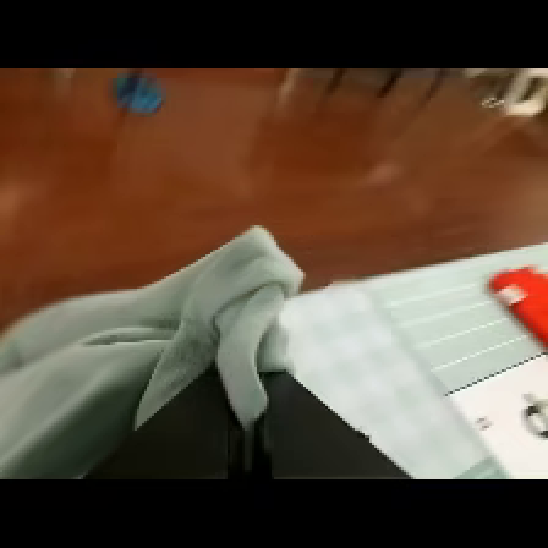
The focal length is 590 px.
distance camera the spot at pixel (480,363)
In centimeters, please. About 107.5 cm from the camera.
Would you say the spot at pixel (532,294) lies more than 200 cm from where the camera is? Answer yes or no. No.
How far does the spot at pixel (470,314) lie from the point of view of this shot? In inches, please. I'd estimate 46.0 in.
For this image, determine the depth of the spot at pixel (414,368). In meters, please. Close to 0.999 m.
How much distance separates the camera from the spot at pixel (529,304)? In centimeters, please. Close to 118.2 cm.
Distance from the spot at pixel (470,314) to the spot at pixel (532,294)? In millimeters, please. Best guess: 155 mm.
